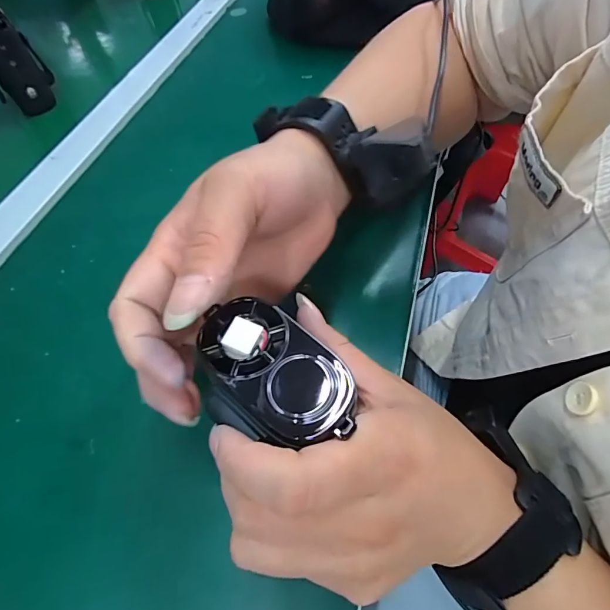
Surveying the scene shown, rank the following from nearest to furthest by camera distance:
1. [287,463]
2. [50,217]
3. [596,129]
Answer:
[287,463]
[596,129]
[50,217]

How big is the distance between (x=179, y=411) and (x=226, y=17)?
0.54 m

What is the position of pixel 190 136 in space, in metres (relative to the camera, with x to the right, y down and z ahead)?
(-0.105, -0.153, 0.370)

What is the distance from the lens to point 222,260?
147 mm

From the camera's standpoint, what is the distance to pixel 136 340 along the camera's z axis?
15.7cm

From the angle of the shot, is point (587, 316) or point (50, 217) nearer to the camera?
point (587, 316)

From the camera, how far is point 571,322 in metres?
0.19

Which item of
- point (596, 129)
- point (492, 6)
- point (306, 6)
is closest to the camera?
point (596, 129)

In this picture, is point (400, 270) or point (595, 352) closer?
point (595, 352)

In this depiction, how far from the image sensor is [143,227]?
316mm

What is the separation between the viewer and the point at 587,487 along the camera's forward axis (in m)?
0.18

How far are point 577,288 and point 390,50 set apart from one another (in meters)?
0.20

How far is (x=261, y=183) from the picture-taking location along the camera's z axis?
0.16m

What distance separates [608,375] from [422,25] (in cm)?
25.7

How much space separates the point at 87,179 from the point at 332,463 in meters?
0.34

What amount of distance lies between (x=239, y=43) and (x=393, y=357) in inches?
16.35

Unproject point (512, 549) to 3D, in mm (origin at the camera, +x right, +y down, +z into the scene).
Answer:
(87, 103, 174)

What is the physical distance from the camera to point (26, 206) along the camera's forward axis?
1.092ft

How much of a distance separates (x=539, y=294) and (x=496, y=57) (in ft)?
0.54

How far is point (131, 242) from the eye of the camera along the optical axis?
12.00 inches

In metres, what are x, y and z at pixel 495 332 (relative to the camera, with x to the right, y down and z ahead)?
(0.118, 0.017, 0.254)

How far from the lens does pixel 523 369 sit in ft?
0.76

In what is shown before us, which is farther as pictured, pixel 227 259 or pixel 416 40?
pixel 416 40
